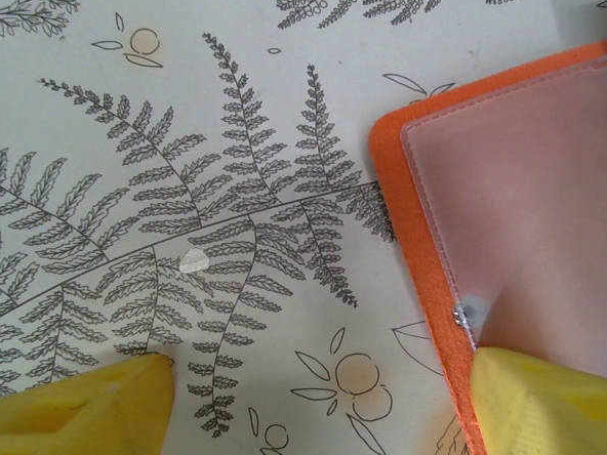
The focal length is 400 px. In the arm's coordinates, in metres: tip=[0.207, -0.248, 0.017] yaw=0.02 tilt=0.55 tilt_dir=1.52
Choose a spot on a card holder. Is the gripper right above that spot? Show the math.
Card holder: at (508, 173)
Where the gripper would land: (321, 367)
Offset right in the image ≈ 0.047 m
Offset up in the image ≈ 0.046 m
Image right, in the arm's axes = (cos(yaw), sin(yaw)) = (cos(0.02), sin(0.02)) = (1.000, 0.020)
Image up, in the arm's axes = (-sin(yaw), cos(yaw)) = (-0.020, 1.000)
Move = offset right × image right + offset up × image up = 0.047 × (1.000, 0.020) + 0.046 × (-0.020, 1.000) = (0.046, 0.047) m
Target = tip + move = (0.207, -0.248) + (0.046, 0.047) = (0.253, -0.201) m
Length of the move = √(0.046² + 0.047²) = 0.066 m
Lined up (within 0.02 m)? 0.066 ≥ 0.02, so no
